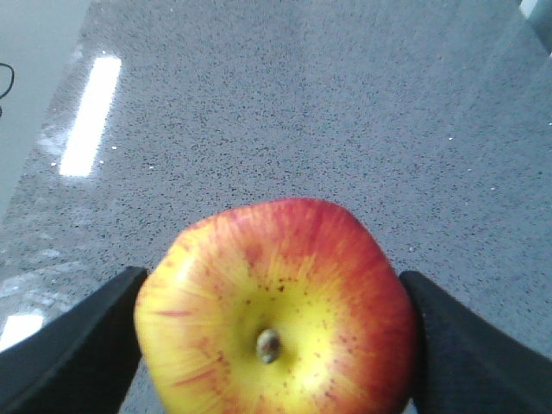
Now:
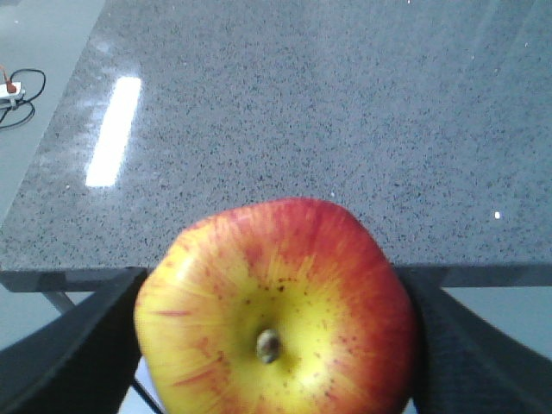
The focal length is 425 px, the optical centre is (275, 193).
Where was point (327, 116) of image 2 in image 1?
hidden
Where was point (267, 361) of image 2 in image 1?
moved
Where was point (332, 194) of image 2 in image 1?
hidden
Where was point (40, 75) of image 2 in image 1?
[10, 71]
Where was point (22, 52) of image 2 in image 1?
out of view
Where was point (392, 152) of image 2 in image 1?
hidden
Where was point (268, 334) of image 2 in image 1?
moved
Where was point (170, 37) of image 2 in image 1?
[136, 129]
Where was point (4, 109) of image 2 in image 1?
out of view
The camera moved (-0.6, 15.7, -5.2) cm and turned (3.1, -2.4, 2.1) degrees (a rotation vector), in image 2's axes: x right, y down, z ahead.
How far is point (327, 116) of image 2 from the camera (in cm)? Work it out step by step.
Match in image 1: hidden, so can't triangulate
Depth by eye ≈ 44.6 cm
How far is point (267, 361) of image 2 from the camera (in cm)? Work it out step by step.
Match in image 1: it moved, so can't triangulate
Depth by eye ≈ 9.3 cm
